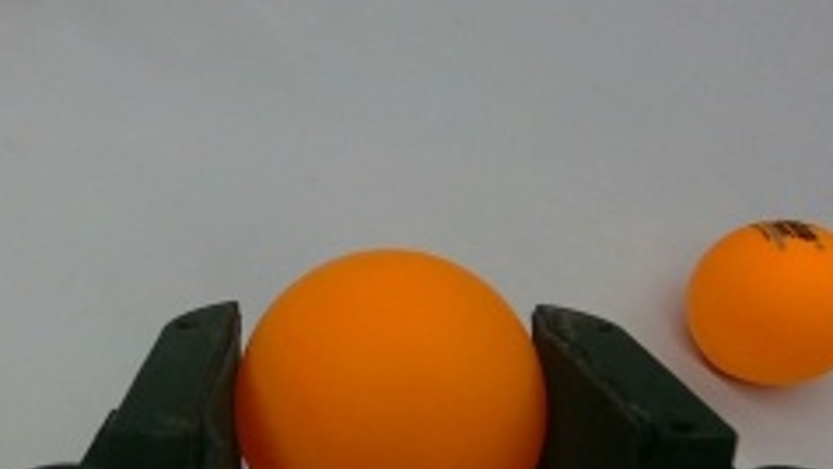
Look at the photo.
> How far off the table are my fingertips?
6.8 cm
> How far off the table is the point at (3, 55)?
0.0 cm
